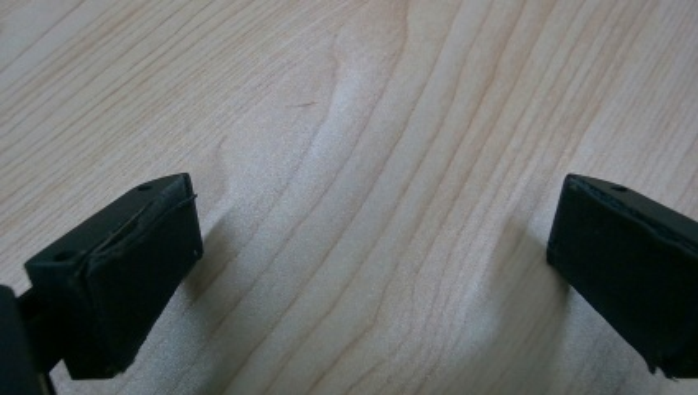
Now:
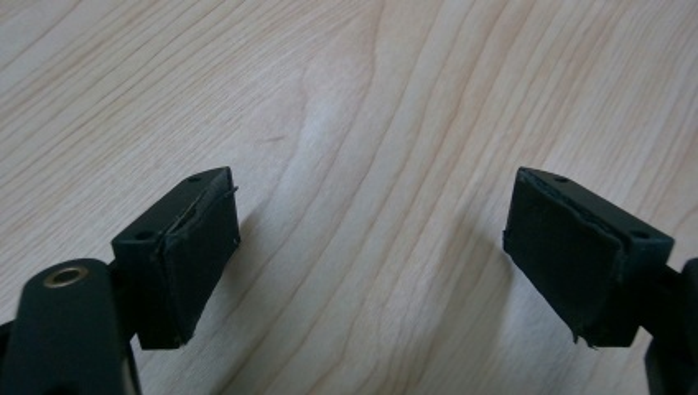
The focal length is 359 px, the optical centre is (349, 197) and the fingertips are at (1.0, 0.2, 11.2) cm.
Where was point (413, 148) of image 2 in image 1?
[447, 114]
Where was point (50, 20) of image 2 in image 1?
out of view
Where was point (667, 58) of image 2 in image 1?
out of view
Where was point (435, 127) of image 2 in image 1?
[470, 94]
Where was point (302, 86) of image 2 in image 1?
[332, 52]
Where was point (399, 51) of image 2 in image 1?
[432, 18]
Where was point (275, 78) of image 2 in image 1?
[306, 44]
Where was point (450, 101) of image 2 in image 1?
[485, 67]
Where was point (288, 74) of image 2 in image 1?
[319, 41]
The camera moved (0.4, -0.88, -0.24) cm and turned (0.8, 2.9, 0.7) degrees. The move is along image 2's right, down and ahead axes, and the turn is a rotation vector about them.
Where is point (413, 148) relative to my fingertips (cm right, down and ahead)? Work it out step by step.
Match in image 1: (447, 114)
Lens distortion: small
Without the rotation = (447, 114) rotated by (-0.8, -2.9, -0.7) degrees = (426, 119)
Disparity in y = 119 - 148 = -29 px
Pixels from centre = 119 - 197 = -78 px
Depth = (focal length * move down - pixels from centre * move ahead) / disparity = (359 * (-0.88) - (-78) * (-0.24)) / (-29) = (-315.92 - 18.72) / (-29) = -334.64 / (-29) = 11.5 cm
Right of the camera = (x - centre x) * depth / focal length = (413 - 349) * 11.5 / 359 = 2.1 cm
Down from the camera = (y - centre y) * depth / focal length = (148 - 197) * 11.5 / 359 = -1.6 cm
From the fingertips = (right, down, depth) - fingertips = (2.1, -1.6, 11.5) - (1.0, 0.2, 11.2) = (1.1, -1.8, 0.3) cm
Between the fingers? maybe
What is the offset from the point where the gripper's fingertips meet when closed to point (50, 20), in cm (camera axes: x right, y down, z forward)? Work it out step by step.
Match in image 1: out of view, so can't triangulate
Depth by eye: about 12.8 cm
Right of the camera: about -10.8 cm
Down from the camera: about -6.4 cm
From the fingertips = (right, down, depth) - fingertips = (-10.8, -6.4, 12.8) - (1.0, 0.2, 11.2) = (-11.8, -6.6, 1.6) cm
Between the fingers? no
